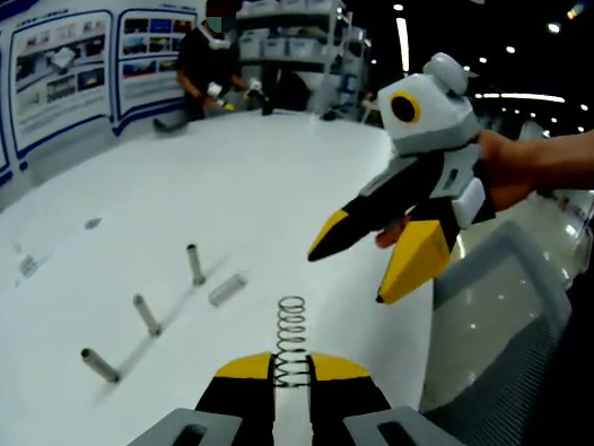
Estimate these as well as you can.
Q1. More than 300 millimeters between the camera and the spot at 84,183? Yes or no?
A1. yes

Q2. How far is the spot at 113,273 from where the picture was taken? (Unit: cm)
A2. Approximately 26.3 centimeters.

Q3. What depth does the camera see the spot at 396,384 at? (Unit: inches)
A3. About 7.5 inches.

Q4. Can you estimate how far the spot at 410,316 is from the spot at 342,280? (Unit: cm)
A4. About 10.5 centimeters, straight-line.

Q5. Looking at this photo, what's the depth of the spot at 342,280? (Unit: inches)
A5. 12.3 inches from the camera.

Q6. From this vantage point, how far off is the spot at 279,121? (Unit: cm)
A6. The depth is 124.8 centimeters.

